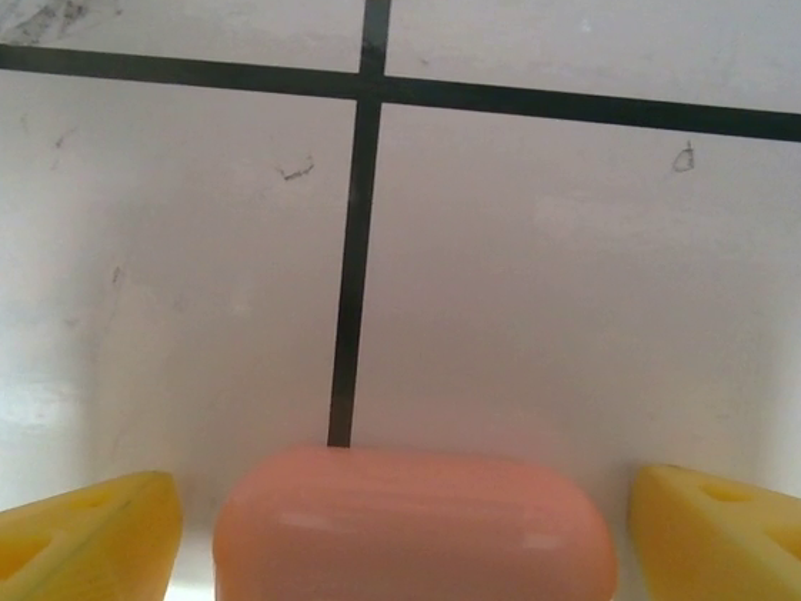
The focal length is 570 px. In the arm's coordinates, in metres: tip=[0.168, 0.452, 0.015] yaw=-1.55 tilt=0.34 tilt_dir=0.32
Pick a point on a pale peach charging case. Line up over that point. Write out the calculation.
Pale peach charging case: pixel (336, 537)
Spot straight below the gripper: (403, 498)
Error right in the image ~ -0.007 m
Error up in the image ~ 0.003 m
Image right, in the arm's axes = (cos(yaw), sin(yaw)) = (cos(-1.55), sin(-1.55)) = (0.021, -1.000)
Image up, in the arm's axes = (-sin(yaw), cos(yaw)) = (1.000, 0.021)
Move = error right * image right + error up * image up = -0.007 * (0.021, -1.000) + 0.003 * (1.000, 0.021) = (0.003, 0.007) m
New position = tip + move = (0.168, 0.452) + (0.003, 0.007) = (0.171, 0.459) m
Distance to move = sqrt(0.003**2 + 0.007**2) = 0.008 m
Already lined up (within 0.02 m)? 0.008 < 0.02, so yes
